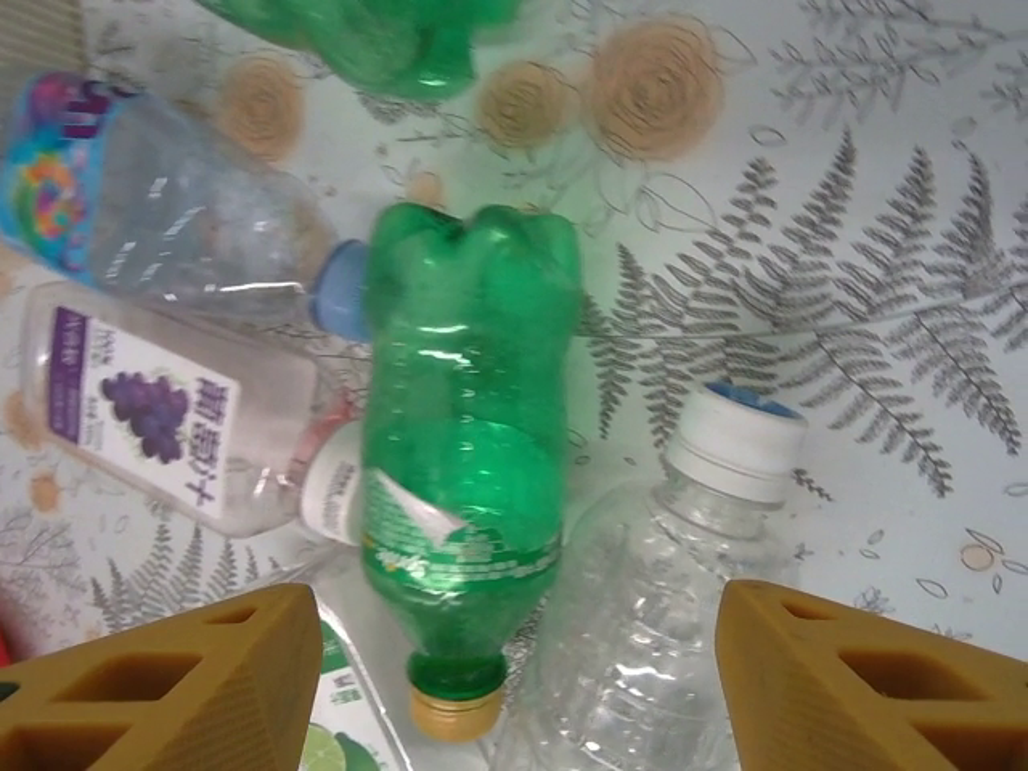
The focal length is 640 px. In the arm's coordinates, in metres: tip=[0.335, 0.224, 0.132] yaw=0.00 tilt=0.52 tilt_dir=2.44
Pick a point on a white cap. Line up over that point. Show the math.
White cap: pixel (733, 445)
Spot straight below the gripper: (664, 447)
Offset right in the picture ~ 0.024 m
Offset up in the picture ~ 0.012 m
Picture right, in the arm's axes = (cos(yaw), sin(yaw)) = (cos(0.00), sin(0.00)) = (1.000, 0.000)
Picture up, in the arm's axes = (-sin(yaw), cos(yaw)) = (0.000, 1.000)
Move = offset right * picture right + offset up * picture up = 0.024 * (1.000, 0.000) + 0.012 * (0.000, 1.000) = (0.024, 0.012) m
Target = tip + move = (0.335, 0.224) + (0.024, 0.012) = (0.359, 0.236) m
Length of the move = sqrt(0.024**2 + 0.012**2) = 0.027 m
Already lined up (within 0.02 m)? 0.027 >= 0.02, so no
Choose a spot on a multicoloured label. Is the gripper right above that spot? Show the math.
Multicoloured label: pixel (52, 177)
Spot straight below the gripper: (664, 447)
Offset right in the picture ~ -0.193 m
Offset up in the picture ~ 0.087 m
Picture right, in the arm's axes = (cos(yaw), sin(yaw)) = (cos(0.00), sin(0.00)) = (1.000, 0.000)
Picture up, in the arm's axes = (-sin(yaw), cos(yaw)) = (0.000, 1.000)
Move = offset right * picture right + offset up * picture up = -0.193 * (1.000, 0.000) + 0.087 * (0.000, 1.000) = (-0.193, 0.087) m
Target = tip + move = (0.335, 0.224) + (-0.193, 0.087) = (0.142, 0.311) m
Length of the move = sqrt((-0.193)**2 + 0.087**2) = 0.212 m
Lined up (within 0.02 m)? 0.212 >= 0.02, so no
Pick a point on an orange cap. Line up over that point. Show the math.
Orange cap: pixel (456, 715)
Spot straight below the gripper: (664, 447)
Offset right in the picture ~ -0.052 m
Offset up in the picture ~ -0.079 m
Picture right, in the arm's axes = (cos(yaw), sin(yaw)) = (cos(0.00), sin(0.00)) = (1.000, 0.000)
Picture up, in the arm's axes = (-sin(yaw), cos(yaw)) = (0.000, 1.000)
Move = offset right * picture right + offset up * picture up = -0.052 * (1.000, 0.000) + (-0.079) * (0.000, 1.000) = (-0.052, -0.079) m
Target = tip + move = (0.335, 0.224) + (-0.052, -0.079) = (0.283, 0.145) m
Length of the move = sqrt((-0.052)**2 + (-0.079)**2) = 0.095 m
Already lined up (within 0.02 m)? 0.095 >= 0.02, so no
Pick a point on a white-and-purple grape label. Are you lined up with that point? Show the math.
White-and-purple grape label: pixel (161, 410)
Spot straight below the gripper: (664, 447)
Offset right in the picture ~ -0.168 m
Offset up in the picture ~ 0.008 m
Picture right, in the arm's axes = (cos(yaw), sin(yaw)) = (cos(0.00), sin(0.00)) = (1.000, 0.000)
Picture up, in the arm's axes = (-sin(yaw), cos(yaw)) = (0.000, 1.000)
Move = offset right * picture right + offset up * picture up = -0.168 * (1.000, 0.000) + 0.008 * (0.000, 1.000) = (-0.168, 0.008) m
Target = tip + move = (0.335, 0.224) + (-0.168, 0.008) = (0.167, 0.232) m
Length of the move = sqrt((-0.168)**2 + 0.008**2) = 0.168 m
Lined up (within 0.02 m)? 0.168 >= 0.02, so no
